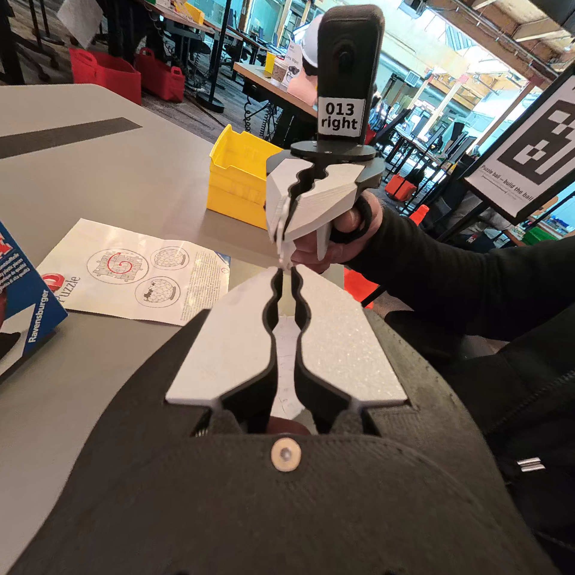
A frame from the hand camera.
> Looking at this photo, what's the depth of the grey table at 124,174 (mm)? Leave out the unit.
438
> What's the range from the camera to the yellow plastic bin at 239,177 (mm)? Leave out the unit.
417
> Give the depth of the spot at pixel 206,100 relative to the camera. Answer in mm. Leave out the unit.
3115
